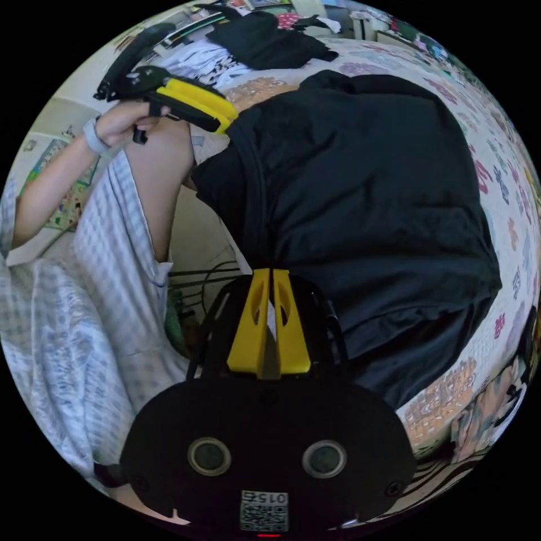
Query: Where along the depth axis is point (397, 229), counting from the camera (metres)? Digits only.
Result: 0.144
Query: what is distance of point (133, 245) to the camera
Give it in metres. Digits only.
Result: 0.169
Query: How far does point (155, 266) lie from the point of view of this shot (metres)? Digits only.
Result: 0.197
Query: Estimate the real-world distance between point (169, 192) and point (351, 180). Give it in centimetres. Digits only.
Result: 28.2
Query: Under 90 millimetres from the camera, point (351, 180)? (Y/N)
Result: N.
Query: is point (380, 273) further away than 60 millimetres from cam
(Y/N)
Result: Y.
